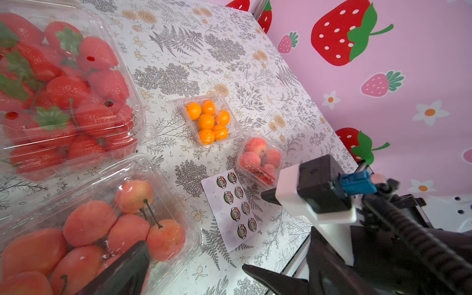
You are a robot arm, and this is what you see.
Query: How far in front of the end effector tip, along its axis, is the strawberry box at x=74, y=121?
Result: About 4.7 inches along the axis.
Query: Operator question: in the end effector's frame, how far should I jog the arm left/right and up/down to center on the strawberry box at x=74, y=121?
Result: To line the gripper up with the strawberry box at x=74, y=121 in its own frame, it should move 6.9 inches to the left and 1.3 inches up.
